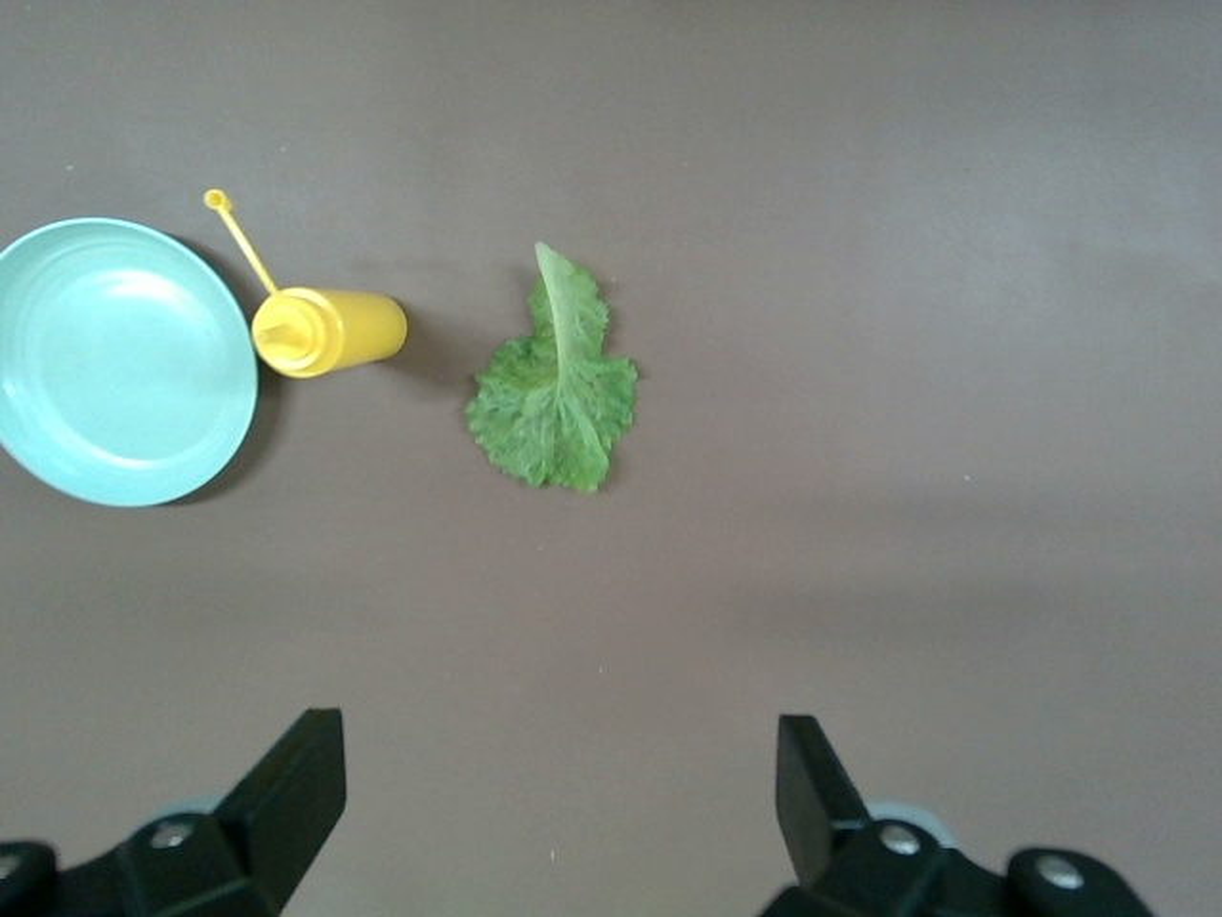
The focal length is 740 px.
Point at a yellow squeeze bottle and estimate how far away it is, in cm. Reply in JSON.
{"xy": [331, 331], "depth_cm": 39.3}
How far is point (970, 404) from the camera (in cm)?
54.3
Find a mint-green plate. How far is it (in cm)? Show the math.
Location: (115, 360)
Edges: (129, 222), (129, 507)
Apparent size = 507 - 222 = 285 px
Actual size ≈ 19.8 cm
Distance = focal length · actual size / apparent size = 740 · 19.8 / 285 = 51.4 cm
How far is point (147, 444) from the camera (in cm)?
53.4
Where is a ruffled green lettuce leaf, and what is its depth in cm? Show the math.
Location: (554, 383)
Edges: (519, 479), (601, 296)
Apparent size = √((601 - 519)² + (479 - 296)²) = 201 px
Actual size ≈ 14.4 cm
Distance = focal length · actual size / apparent size = 740 · 14.4 / 201 = 53.0 cm
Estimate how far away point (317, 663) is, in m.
0.58
